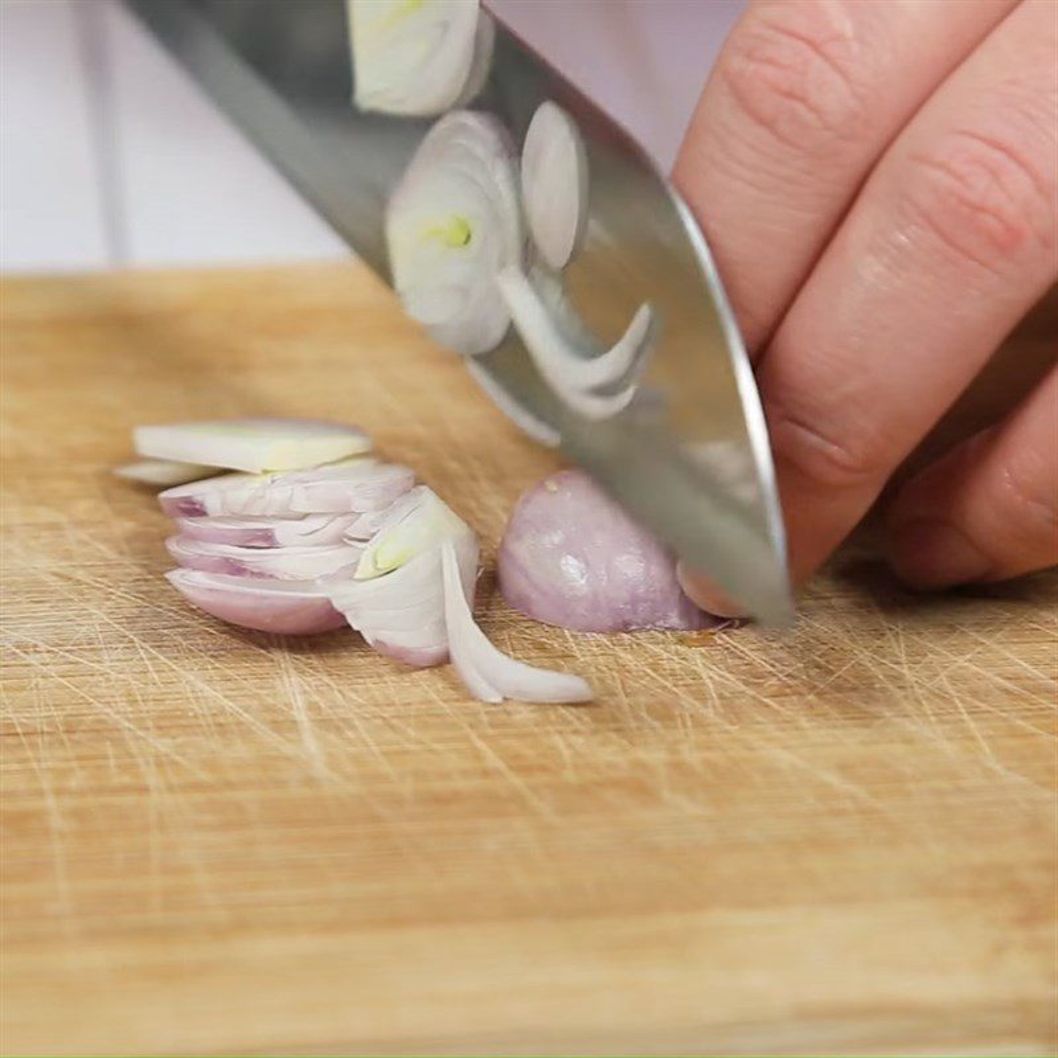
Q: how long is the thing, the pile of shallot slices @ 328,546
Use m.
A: Approximately 0.069 meters.
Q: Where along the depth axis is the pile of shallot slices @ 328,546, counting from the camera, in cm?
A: 28.5 centimeters or so.
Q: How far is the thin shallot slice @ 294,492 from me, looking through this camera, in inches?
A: Depth: 11.4 inches.
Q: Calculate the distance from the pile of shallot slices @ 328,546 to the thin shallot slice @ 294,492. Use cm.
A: It's about 0.9 centimeters.
